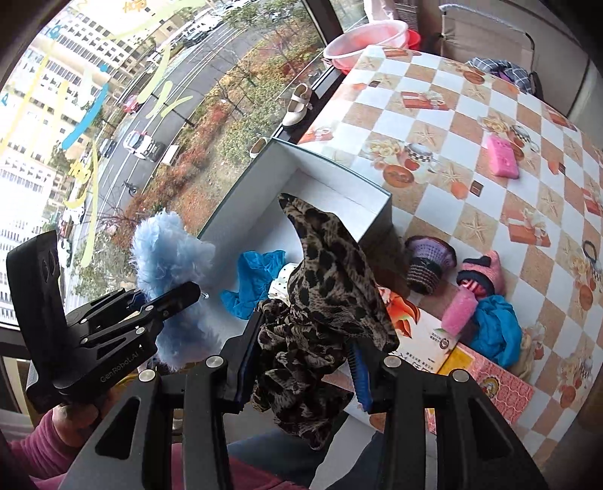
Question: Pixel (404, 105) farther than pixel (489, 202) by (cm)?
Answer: about 8.2 centimeters

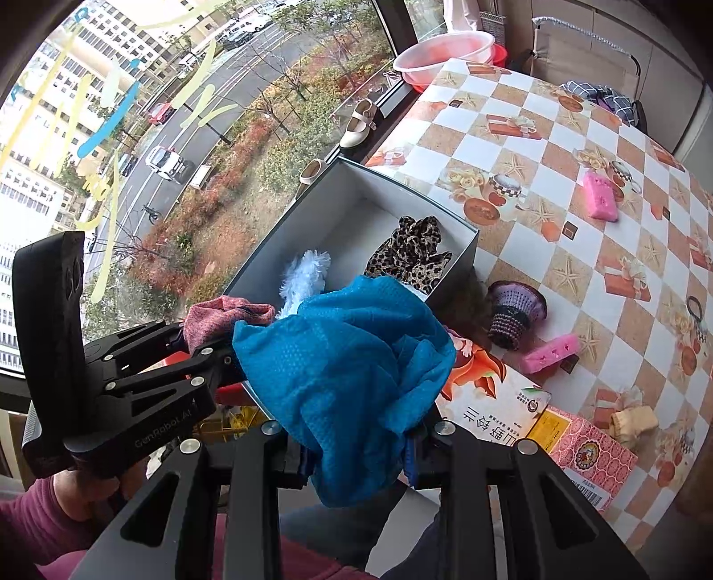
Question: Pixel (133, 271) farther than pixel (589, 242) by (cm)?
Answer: about 149.6 centimeters

